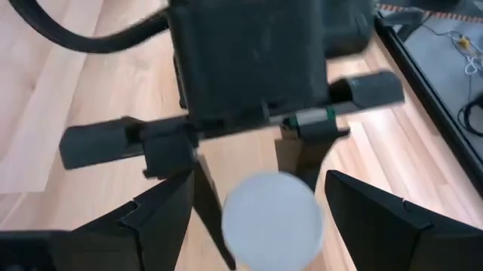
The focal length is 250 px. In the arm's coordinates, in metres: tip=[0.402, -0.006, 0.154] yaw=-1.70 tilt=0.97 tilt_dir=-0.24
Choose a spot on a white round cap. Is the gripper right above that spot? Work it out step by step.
White round cap: pixel (272, 223)
Going straight down, the gripper lands at: (256, 192)
Error right in the picture ~ 0.007 m
Error up in the picture ~ -0.015 m
Picture right, in the arm's axes = (cos(yaw), sin(yaw)) = (cos(-1.70), sin(-1.70)) = (-0.129, -0.992)
Picture up, in the arm's axes = (-sin(yaw), cos(yaw)) = (0.992, -0.129)
Move = error right * picture right + error up * picture up = 0.007 * (-0.129, -0.992) + (-0.015) * (0.992, -0.129) = (-0.016, -0.005) m
Target = tip + move = (0.402, -0.006) + (-0.016, -0.005) = (0.386, -0.011) m
Distance to move = sqrt((-0.016)**2 + (-0.005)**2) = 0.017 m
Lined up (within 0.02 m)? 0.017 < 0.02, so yes
